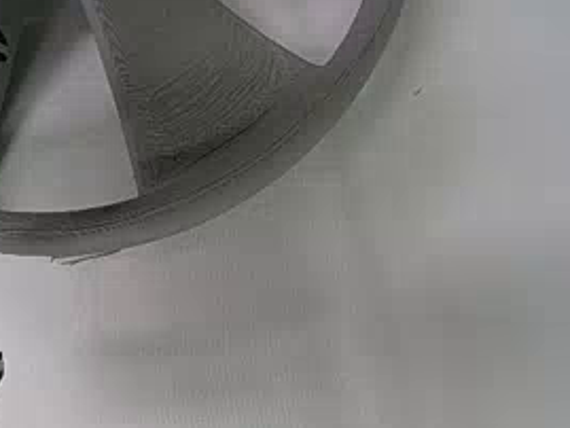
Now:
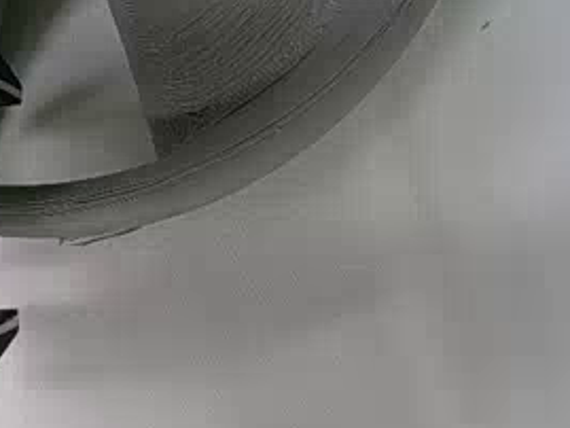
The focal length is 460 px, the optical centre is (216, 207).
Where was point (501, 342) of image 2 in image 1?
[420, 358]
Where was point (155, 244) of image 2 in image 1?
[133, 267]
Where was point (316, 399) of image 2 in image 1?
[265, 403]
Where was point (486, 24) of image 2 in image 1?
[417, 91]
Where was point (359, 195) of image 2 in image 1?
[306, 231]
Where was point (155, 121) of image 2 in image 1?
[138, 163]
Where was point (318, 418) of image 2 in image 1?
[266, 419]
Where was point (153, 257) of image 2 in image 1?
[131, 277]
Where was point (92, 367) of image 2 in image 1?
[74, 371]
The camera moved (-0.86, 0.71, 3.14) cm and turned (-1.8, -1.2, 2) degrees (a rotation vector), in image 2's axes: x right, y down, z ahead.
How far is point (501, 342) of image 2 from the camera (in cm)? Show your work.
In image 1: (420, 358)
Lens distortion: small
Corrected for the turn = (420, 358) rotated by (1.8, 1.2, -2) degrees = (435, 336)
Disparity in x = 435 - 501 = -66 px
Pixels from centre = 435 - 216 = 219 px
Depth = (focal length * move right - pixels from centre * move ahead) / disparity = (460 * (-0.86) - 219 * 3.14) / (-66) = (-395.6 - 687.66) / (-66) = -1083.26 / (-66) = 16.4 cm
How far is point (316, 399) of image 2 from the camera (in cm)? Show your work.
In image 1: (265, 403)
Lens distortion: small
Corrected for the turn = (265, 403) rotated by (1.8, 1.2, -2) degrees = (281, 385)
Disparity in x = 281 - 316 = -35 px
Pixels from centre = 281 - 216 = 65 px
Depth = (focal length * move right - pixels from centre * move ahead) / disparity = (460 * (-0.86) - 65 * 3.14) / (-35) = (-395.6 - 204.1) / (-35) = -599.7 / (-35) = 17.1 cm
